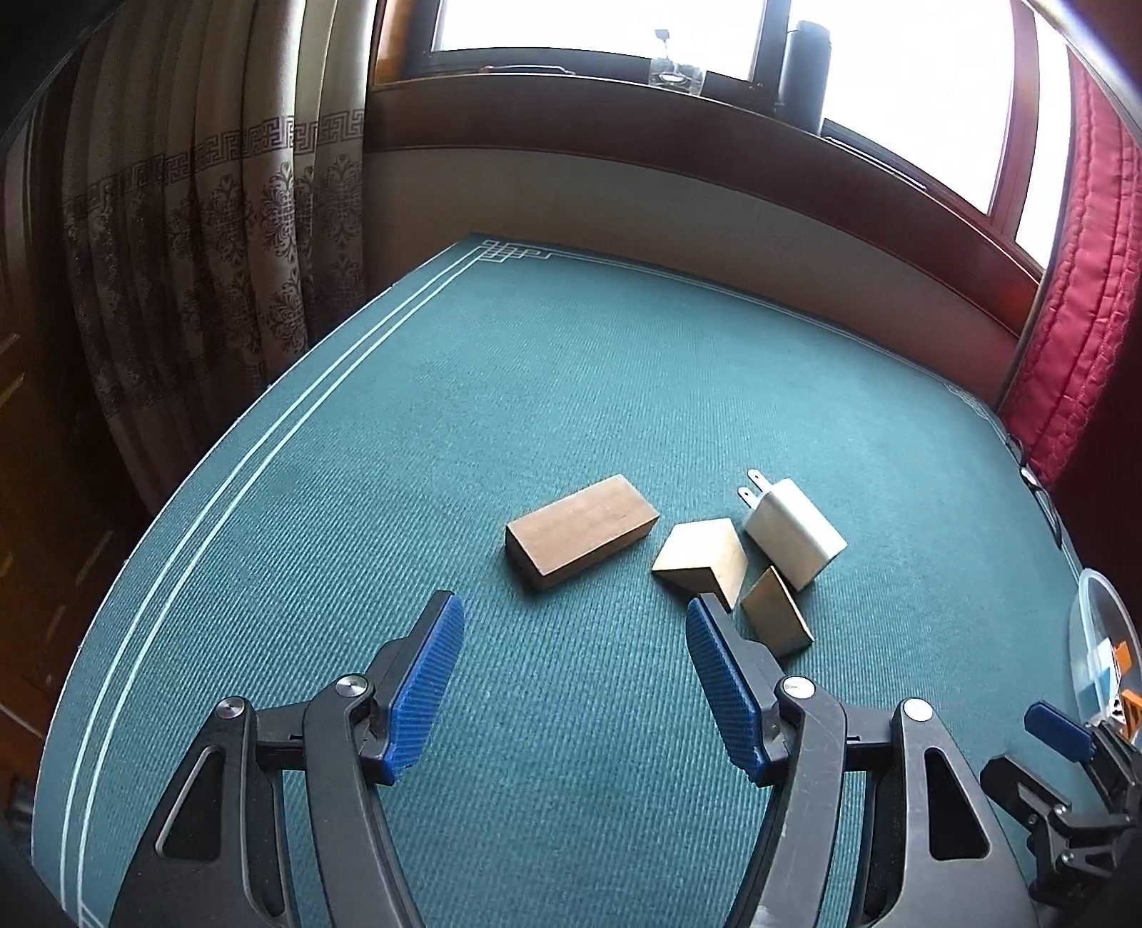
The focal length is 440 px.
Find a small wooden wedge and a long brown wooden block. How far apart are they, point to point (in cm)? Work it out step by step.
Small wooden wedge: at (774, 613), depth ≈ 15.2 cm
Long brown wooden block: at (582, 528), depth ≈ 17.2 cm
Gap in the image plane ≈ 8.1 cm
Depth gap = 17.2 − 15.2 = 2.0 cm
Total distance = √(gap in the image plane² + depth gap²) = √(8.1² + 2.0²) = 8.3 cm
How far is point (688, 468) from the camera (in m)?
0.23
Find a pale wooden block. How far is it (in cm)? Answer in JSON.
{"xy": [704, 557], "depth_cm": 16.6}
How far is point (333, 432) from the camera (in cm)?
21.0
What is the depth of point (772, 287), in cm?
49.4
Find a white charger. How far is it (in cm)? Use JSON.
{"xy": [793, 536], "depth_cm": 17.3}
